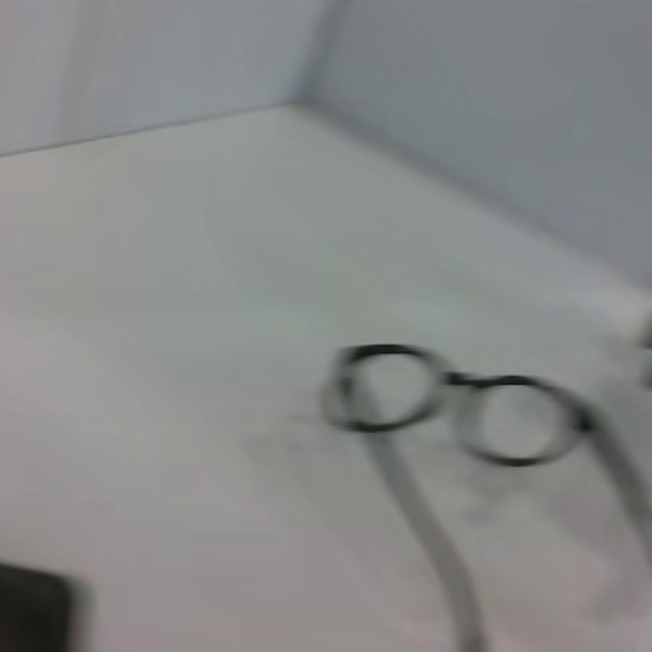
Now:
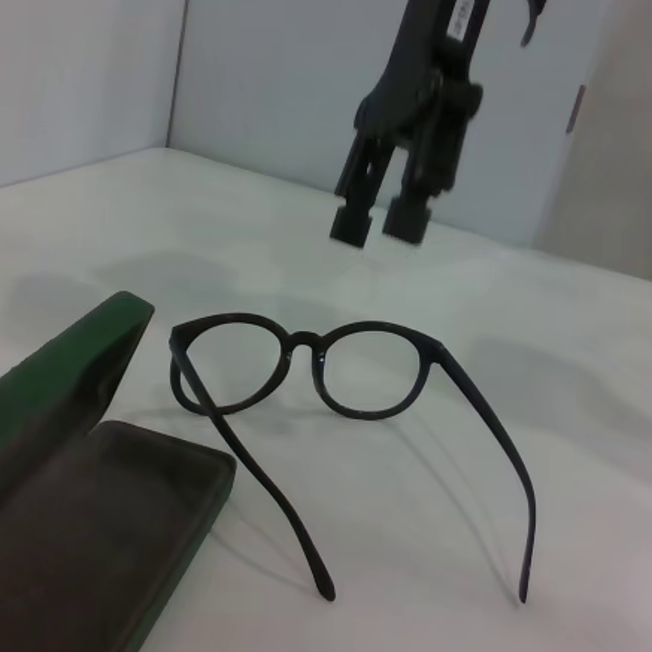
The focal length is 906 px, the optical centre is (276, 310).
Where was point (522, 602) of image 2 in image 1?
out of view
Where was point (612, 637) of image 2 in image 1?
out of view
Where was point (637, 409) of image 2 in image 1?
out of view
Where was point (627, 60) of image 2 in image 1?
out of view
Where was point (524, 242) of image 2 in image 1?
out of view
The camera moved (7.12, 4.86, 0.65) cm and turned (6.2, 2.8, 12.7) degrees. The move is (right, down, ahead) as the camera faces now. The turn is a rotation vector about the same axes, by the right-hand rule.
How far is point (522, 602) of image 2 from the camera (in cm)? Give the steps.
Same point in image 1: out of view, so can't triangulate
Depth by eye ≈ 36.3 cm
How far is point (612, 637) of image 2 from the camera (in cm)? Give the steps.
Same point in image 1: out of view, so can't triangulate
Depth by eye ≈ 35.4 cm
